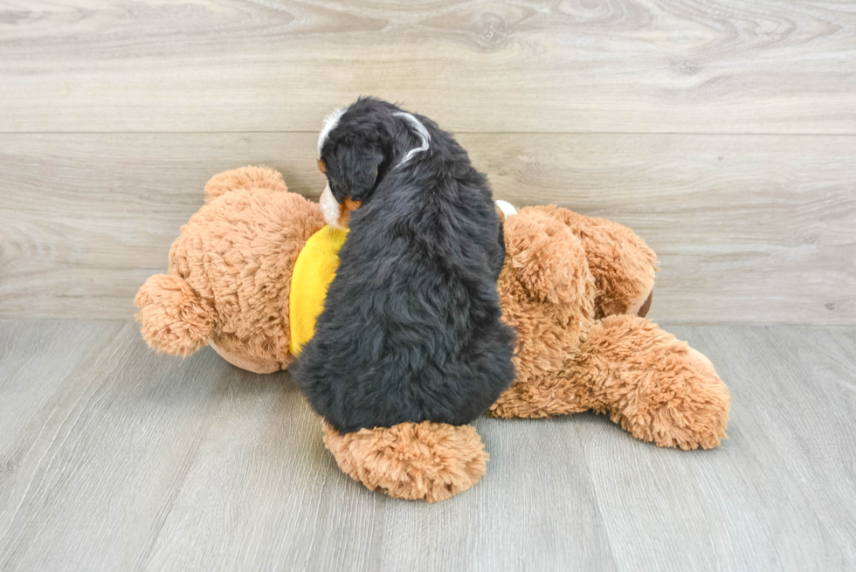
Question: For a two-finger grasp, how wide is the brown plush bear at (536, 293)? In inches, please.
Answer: Approx. 11.2in.

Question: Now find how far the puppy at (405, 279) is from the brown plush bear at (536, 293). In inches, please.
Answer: Approx. 5.9in.

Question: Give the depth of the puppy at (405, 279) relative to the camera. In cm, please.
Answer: Approx. 64.3cm.

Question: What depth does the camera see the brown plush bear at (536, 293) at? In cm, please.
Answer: Approx. 72.9cm.

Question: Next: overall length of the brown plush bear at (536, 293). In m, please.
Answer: Approx. 0.570m.

